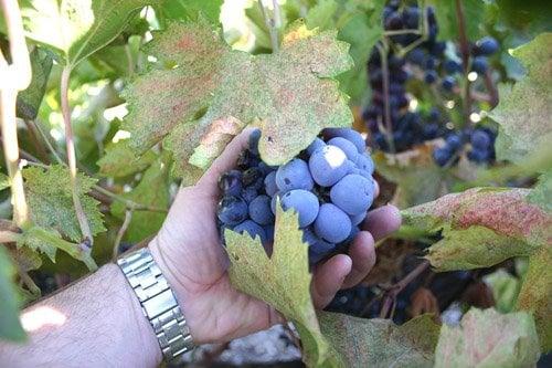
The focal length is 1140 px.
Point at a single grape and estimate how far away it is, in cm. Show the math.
Position in the image: (353, 193)
Edges: (330, 196), (373, 192)
Apparent span = √((373 - 330)² + (196 - 192)²) = 43 px
Physical span ≈ 2.3 cm
Depth = focal length × physical span / apparent span = 1140 × 2.3 / 43 = 61.0 cm
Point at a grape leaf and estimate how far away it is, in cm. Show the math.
Position in the image: (237, 92)
Edges: (127, 98), (337, 85)
Apparent span = √((337 - 127)² + (98 - 85)²) = 210 px
Physical span ≈ 11.0 cm
Depth = focal length × physical span / apparent span = 1140 × 11.0 / 210 = 59.7 cm
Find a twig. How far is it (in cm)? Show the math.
Position in the image: (72, 159)
Edges: (63, 69), (89, 248)
Apparent span = √((89 - 63)² + (248 - 69)²) = 181 px
Physical span ≈ 9.8 cm
Depth = focal length × physical span / apparent span = 1140 × 9.8 / 181 = 61.7 cm
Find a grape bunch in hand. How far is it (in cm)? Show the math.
Position in the image: (303, 190)
Edges: (219, 204), (373, 180)
Apparent span = √((373 - 219)² + (204 - 180)²) = 156 px
Physical span ≈ 8.3 cm
Depth = focal length × physical span / apparent span = 1140 × 8.3 / 156 = 60.7 cm
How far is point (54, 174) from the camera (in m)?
0.630
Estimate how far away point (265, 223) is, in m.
0.622
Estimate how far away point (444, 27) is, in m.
0.860
